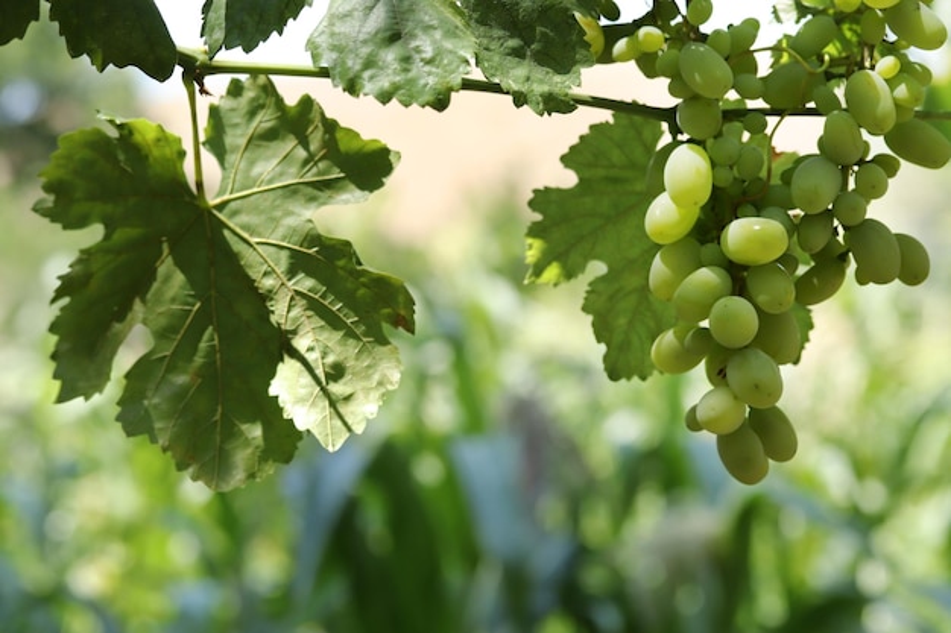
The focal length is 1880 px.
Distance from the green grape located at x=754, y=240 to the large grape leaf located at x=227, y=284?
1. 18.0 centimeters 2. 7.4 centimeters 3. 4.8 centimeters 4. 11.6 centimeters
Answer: 1
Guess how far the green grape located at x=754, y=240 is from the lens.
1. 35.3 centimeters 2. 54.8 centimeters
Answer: 2
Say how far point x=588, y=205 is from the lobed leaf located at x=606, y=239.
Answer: 1.4 centimeters
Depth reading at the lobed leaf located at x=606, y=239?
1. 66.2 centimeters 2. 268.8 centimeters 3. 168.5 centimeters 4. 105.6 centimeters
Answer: 1
